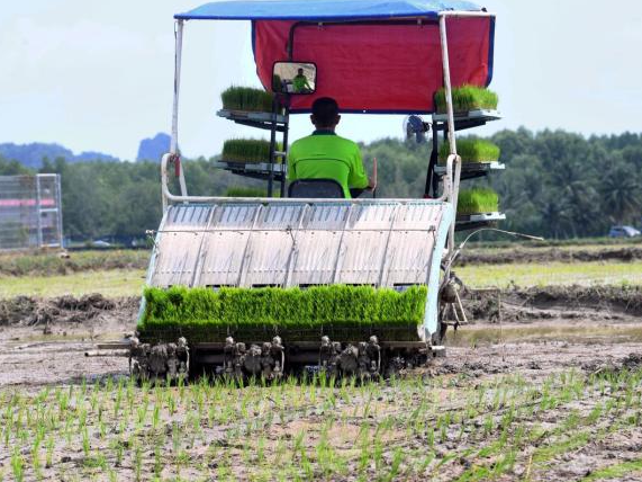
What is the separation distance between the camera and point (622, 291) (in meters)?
37.1

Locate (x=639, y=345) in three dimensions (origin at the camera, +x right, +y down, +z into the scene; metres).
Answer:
(3.45, 1.13, 27.15)

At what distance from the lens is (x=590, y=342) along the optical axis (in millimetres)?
28401

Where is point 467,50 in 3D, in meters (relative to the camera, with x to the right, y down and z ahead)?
(1.51, -1.97, 25.84)

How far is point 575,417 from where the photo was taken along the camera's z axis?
1568 centimetres

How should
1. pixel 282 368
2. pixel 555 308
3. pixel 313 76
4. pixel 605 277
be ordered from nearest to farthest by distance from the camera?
pixel 282 368 < pixel 313 76 < pixel 555 308 < pixel 605 277

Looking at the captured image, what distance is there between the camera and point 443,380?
813 inches

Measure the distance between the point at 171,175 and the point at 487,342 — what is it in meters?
6.48

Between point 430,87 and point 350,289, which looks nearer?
point 350,289

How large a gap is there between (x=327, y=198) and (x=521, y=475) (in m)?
10.2

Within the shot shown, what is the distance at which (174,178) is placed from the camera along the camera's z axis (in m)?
23.3

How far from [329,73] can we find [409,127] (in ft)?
9.77

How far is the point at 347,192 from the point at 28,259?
4778 centimetres

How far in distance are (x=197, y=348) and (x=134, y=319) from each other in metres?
16.1

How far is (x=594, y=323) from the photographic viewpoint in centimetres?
3376

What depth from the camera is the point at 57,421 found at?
56.4 ft

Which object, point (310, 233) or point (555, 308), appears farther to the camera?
point (555, 308)

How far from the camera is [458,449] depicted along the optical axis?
46.5ft

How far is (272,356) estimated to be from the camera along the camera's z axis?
20620 mm

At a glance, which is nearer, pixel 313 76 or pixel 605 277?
pixel 313 76

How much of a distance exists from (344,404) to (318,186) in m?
5.43

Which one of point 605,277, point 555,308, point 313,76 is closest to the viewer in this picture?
point 313,76

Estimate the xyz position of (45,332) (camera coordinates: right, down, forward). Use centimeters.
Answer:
(-385, 128, 3491)
